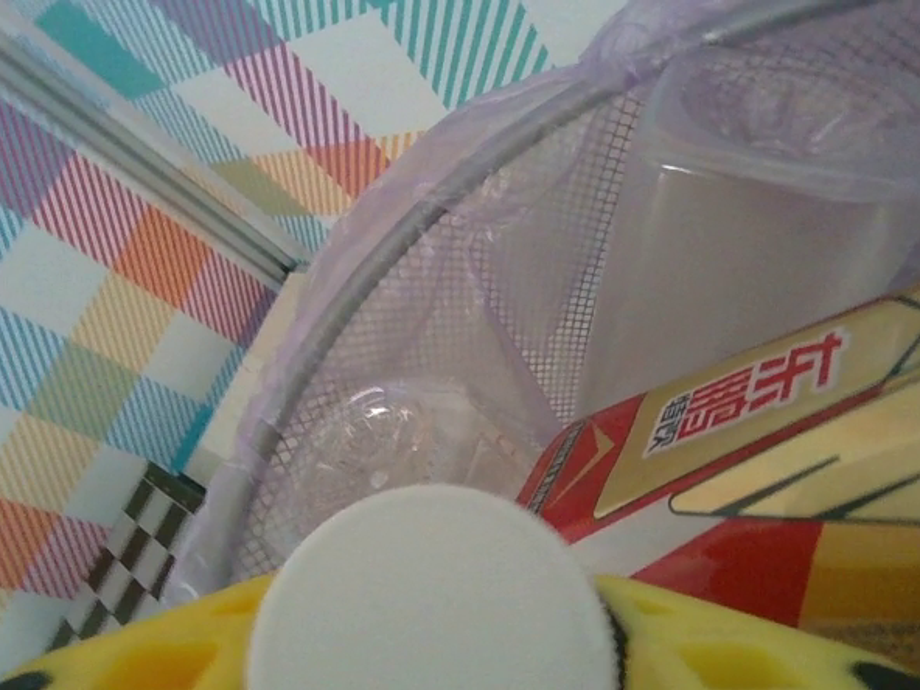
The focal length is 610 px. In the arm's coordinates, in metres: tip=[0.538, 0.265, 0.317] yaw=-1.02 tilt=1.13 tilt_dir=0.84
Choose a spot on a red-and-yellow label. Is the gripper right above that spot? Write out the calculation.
Red-and-yellow label: at (756, 451)
Spot straight below the gripper: (446, 605)
Error right in the picture: about 0.047 m
Error up in the picture: about 0.019 m
Picture right, in the arm's axes = (cos(yaw), sin(yaw)) = (cos(-1.02), sin(-1.02)) = (0.523, -0.852)
Picture up, in the arm's axes = (-sin(yaw), cos(yaw)) = (0.852, 0.523)
Move = error right * picture right + error up * picture up = 0.047 * (0.523, -0.852) + 0.019 * (0.852, 0.523) = (0.041, -0.030) m
New position = tip + move = (0.538, 0.265) + (0.041, -0.030) = (0.579, 0.235) m
Distance to move = sqrt(0.041^2 + (-0.030)^2) = 0.051 m
Lined up (within 0.02 m)? 0.051 >= 0.02, so no
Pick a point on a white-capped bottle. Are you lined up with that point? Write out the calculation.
White-capped bottle: at (429, 614)
Spot straight below the gripper: (446, 605)
Error right in the picture: about 0.014 m (as if seen from straight overhead; perspective puts the point's pixel left of the landing spot)
Error up in the picture: about -0.008 m
Picture right, in the arm's axes = (cos(yaw), sin(yaw)) = (cos(-1.02), sin(-1.02)) = (0.523, -0.852)
Picture up, in the arm's axes = (-sin(yaw), cos(yaw)) = (0.852, 0.523)
Move = error right * picture right + error up * picture up = 0.014 * (0.523, -0.852) + (-0.008) * (0.852, 0.523) = (0.001, -0.016) m
New position = tip + move = (0.538, 0.265) + (0.001, -0.016) = (0.539, 0.249) m
Distance to move = sqrt(0.001^2 + (-0.016)^2) = 0.016 m
Lined up (within 0.02 m)? 0.016 < 0.02, so yes
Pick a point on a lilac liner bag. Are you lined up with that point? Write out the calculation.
Lilac liner bag: at (414, 264)
Spot straight below the gripper: (446, 605)
Error right in the picture: about -0.020 m
Error up in the picture: about 0.096 m
Picture right, in the arm's axes = (cos(yaw), sin(yaw)) = (cos(-1.02), sin(-1.02)) = (0.523, -0.852)
Picture up, in the arm's axes = (-sin(yaw), cos(yaw)) = (0.852, 0.523)
Move = error right * picture right + error up * picture up = -0.020 * (0.523, -0.852) + 0.096 * (0.852, 0.523) = (0.071, 0.067) m
New position = tip + move = (0.538, 0.265) + (0.071, 0.067) = (0.609, 0.332) m
Distance to move = sqrt(0.071^2 + 0.067^2) = 0.098 m
Lined up (within 0.02 m)? 0.098 >= 0.02, so no
